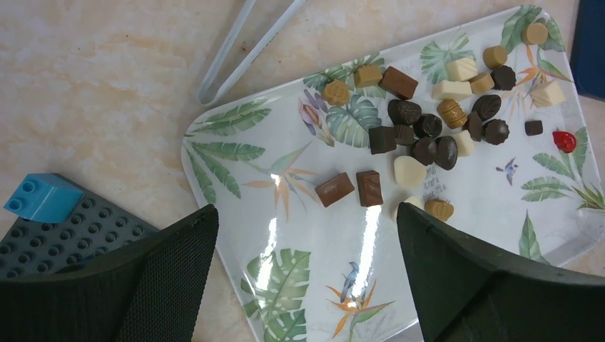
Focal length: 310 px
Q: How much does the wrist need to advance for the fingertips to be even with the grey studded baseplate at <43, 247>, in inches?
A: Approx. 1.5 in
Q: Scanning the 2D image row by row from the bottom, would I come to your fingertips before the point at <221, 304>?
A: No
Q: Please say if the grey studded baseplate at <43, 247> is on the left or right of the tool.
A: Left
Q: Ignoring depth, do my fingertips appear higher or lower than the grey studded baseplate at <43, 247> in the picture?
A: Higher
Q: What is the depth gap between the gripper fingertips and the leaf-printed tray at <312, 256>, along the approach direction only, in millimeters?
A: Approx. 56 mm
